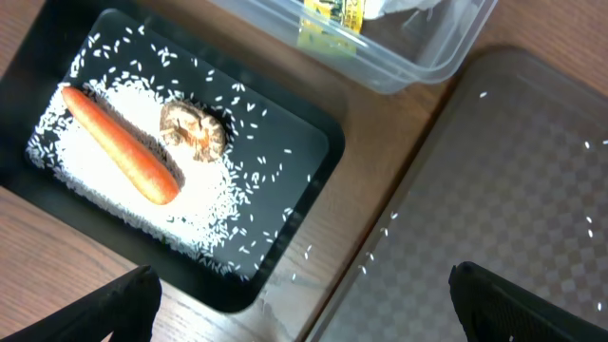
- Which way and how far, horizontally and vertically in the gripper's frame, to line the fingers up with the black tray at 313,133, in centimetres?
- right 0.7 cm, down 2.3 cm
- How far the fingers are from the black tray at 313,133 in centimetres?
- 20.6 cm
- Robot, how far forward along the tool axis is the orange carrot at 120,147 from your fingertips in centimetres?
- 17.3 cm
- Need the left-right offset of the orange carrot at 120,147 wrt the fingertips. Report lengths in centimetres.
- left 15.9 cm
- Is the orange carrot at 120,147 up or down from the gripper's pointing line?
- down
